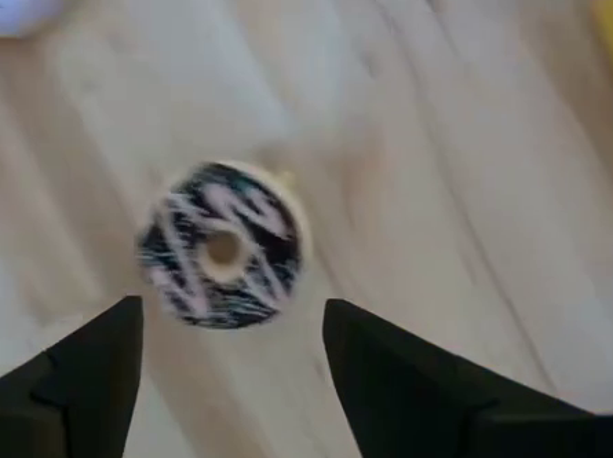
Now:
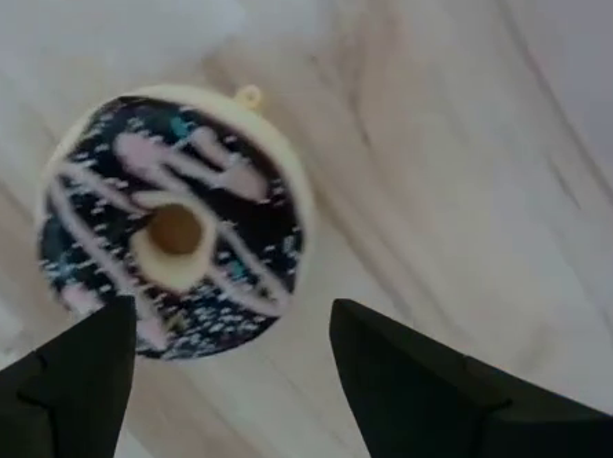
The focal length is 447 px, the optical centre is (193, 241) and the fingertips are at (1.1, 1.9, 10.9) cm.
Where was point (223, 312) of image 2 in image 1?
[245, 300]
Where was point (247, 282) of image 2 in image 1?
[263, 284]
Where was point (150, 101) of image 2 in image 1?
[230, 168]
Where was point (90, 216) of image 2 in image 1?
[178, 226]
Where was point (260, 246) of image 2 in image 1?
[275, 264]
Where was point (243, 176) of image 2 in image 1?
[274, 221]
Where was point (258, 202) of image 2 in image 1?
[280, 238]
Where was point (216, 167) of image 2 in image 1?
[260, 212]
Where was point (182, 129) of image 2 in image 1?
[243, 187]
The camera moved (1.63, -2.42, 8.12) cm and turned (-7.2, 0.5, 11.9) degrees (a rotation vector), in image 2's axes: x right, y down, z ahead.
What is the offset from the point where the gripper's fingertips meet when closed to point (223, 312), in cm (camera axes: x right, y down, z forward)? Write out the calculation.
Same point in image 1: (245, 300)
Lens distortion: small
With the camera's turn undone = (245, 300) rotated by (7.2, -0.5, -11.9) degrees = (246, 232)
Parallax in y = 232 - 312 = -80 px
Pixels from centre = 232 - 241 = -9 px
Depth = (focal length * move down - pixels from centre * move ahead) / parallax = (447 * (-2.42) - (-9) * 8.12) / (-80) = (-1081.74 - (-73.08)) / (-80) = -1008.66 / (-80) = 12.6 cm
Right of the camera = (x - centre x) * depth / focal length = (223 - 193) * 12.6 / 447 = 0.8 cm
Down from the camera = (y - centre y) * depth / focal length = (312 - 241) * 12.6 / 447 = 2.0 cm
Offset = (right, down, depth) - fingertips = (0.8, 2.0, 12.6) - (1.1, 1.9, 10.9) = (-0.3, 0.1, 1.7) cm
Between the fingers? no
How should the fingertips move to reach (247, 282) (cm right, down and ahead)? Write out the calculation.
Same point in image 1: (263, 284)
Lens distortion: small
With the camera's turn undone = (263, 284) rotated by (7.2, -0.5, -11.9) degrees = (260, 213)
Parallax in y = 213 - 282 = -69 px
Pixels from centre = 213 - 241 = -28 px
Depth = (focal length * move down - pixels from centre * move ahead) / parallax = (447 * (-2.42) - (-28) * 8.12) / (-69) = (-1081.74 - (-227.36)) / (-69) = -854.38 / (-69) = 12.4 cm
Right of the camera = (x - centre x) * depth / focal length = (247 - 193) * 12.4 / 447 = 1.5 cm
Down from the camera = (y - centre y) * depth / focal length = (282 - 241) * 12.4 / 447 = 1.1 cm
Offset = (right, down, depth) - fingertips = (1.5, 1.1, 12.4) - (1.1, 1.9, 10.9) = (0.4, -0.8, 1.5) cm
Between the fingers? no
